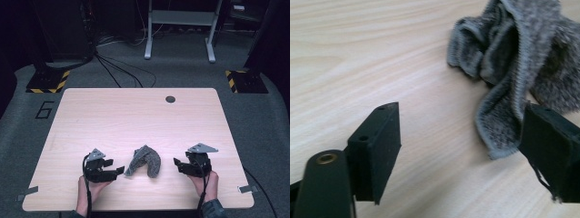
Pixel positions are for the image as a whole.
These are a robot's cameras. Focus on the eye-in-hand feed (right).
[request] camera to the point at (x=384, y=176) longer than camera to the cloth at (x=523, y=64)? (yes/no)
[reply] No
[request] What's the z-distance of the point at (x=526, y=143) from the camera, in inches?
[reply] 3.7 inches
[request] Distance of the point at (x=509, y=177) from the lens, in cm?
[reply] 14.2 centimetres
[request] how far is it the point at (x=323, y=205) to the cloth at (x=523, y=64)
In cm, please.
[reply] 12.4 centimetres
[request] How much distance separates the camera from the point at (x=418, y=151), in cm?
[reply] 13.6 centimetres
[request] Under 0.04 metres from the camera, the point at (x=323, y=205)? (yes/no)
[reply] No
